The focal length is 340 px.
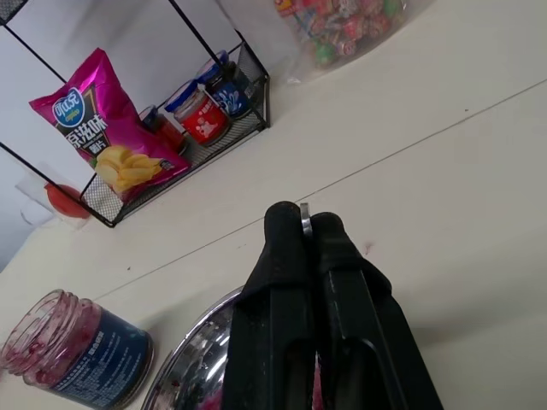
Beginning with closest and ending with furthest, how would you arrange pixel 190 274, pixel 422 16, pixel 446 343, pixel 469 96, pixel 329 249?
pixel 329 249, pixel 446 343, pixel 469 96, pixel 190 274, pixel 422 16

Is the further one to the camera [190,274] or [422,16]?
[422,16]

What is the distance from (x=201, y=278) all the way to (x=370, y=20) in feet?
1.10

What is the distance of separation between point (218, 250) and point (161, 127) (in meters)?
0.33

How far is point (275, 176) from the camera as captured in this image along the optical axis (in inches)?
12.99

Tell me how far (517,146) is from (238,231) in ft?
0.69

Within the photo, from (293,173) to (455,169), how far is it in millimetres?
145

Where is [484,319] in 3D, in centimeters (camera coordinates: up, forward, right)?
(-4.7, 13.4, 8.7)

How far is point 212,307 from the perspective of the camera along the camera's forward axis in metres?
0.19

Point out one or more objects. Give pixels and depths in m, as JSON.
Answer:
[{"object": "pink chips bag", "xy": [111, 128], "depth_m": 0.454}]

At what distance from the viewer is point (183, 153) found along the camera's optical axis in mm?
563

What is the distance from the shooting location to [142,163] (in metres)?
0.48

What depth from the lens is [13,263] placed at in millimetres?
826

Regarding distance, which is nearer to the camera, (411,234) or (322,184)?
(411,234)

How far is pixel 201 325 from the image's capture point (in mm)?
190

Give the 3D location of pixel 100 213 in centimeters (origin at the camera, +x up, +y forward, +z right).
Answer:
(-1.5, 53.9, -27.5)

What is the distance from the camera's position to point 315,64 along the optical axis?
429mm

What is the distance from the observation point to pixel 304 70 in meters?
0.45
